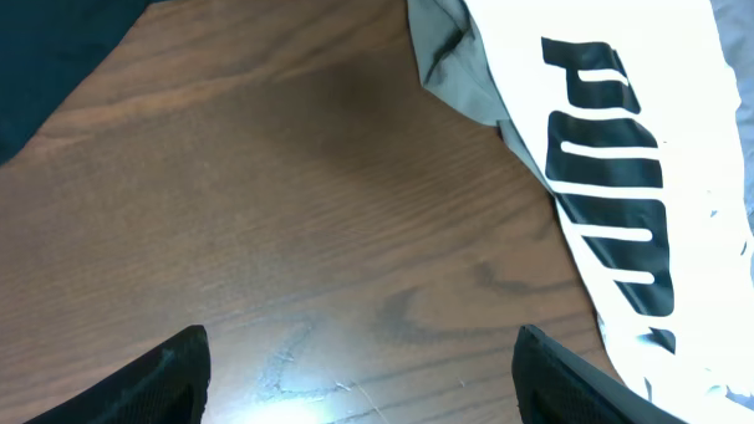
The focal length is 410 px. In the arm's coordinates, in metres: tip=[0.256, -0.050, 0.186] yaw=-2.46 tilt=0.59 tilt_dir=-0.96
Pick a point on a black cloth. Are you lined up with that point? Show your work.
Black cloth: at (44, 32)
Spot straight below the gripper: (346, 302)
Gap right in the image ≈ -0.231 m
Gap up in the image ≈ 0.198 m
Image right, in the arm's axes = (cos(yaw), sin(yaw)) = (cos(-2.46), sin(-2.46)) = (-0.777, -0.630)
Image up, in the arm's axes = (-sin(yaw), cos(yaw)) = (0.630, -0.777)
Move = gap right × image right + gap up × image up = -0.231 × (-0.777, -0.630) + 0.198 × (0.630, -0.777) = (0.304, -0.008) m
Target = tip + move = (0.256, -0.050) + (0.304, -0.008) = (0.560, -0.058) m
Length of the move = √(0.304² + (-0.008)²) = 0.304 m
Lined up (within 0.02 m)? 0.304 ≥ 0.02, so no
